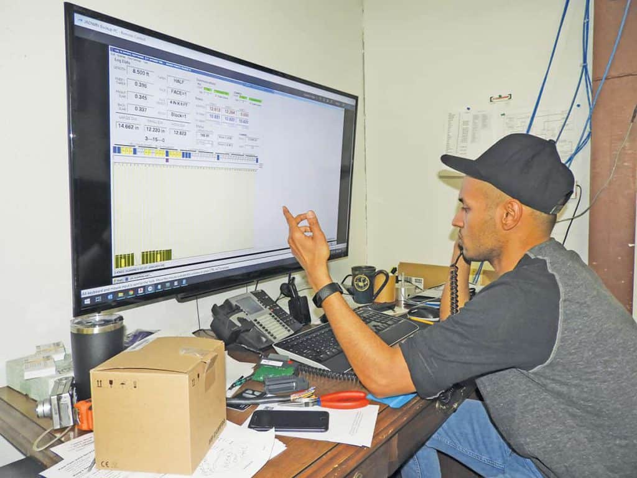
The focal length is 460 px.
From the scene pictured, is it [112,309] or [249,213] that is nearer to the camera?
[112,309]

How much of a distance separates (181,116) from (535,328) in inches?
40.2

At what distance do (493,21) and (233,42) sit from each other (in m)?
1.17

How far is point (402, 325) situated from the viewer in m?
1.50

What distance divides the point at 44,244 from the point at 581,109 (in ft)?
6.47

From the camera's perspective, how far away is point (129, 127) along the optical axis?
1137 mm

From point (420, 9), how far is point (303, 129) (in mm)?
1036

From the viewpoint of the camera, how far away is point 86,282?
1072 mm

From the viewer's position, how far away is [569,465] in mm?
1000

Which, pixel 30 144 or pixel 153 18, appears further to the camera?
pixel 153 18

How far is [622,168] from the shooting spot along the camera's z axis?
5.77 ft

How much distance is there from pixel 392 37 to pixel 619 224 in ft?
4.45

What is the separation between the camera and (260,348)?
1.34 metres

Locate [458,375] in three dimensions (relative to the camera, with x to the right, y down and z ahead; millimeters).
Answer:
(290, 283, 949)

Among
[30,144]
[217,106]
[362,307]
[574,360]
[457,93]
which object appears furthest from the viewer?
[457,93]

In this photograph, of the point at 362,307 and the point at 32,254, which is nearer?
the point at 32,254

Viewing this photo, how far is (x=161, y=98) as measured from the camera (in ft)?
3.94

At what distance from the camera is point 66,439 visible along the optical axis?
0.88 metres

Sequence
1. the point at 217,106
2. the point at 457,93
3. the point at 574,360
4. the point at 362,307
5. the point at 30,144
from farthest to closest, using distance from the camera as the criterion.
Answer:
the point at 457,93, the point at 362,307, the point at 217,106, the point at 30,144, the point at 574,360

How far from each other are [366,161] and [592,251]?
3.75ft

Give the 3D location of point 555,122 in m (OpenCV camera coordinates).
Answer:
(0.99, -0.49, 1.92)

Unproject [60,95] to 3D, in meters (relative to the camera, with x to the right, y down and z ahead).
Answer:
(-0.66, -0.37, 1.18)

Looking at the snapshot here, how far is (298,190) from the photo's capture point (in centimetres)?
172
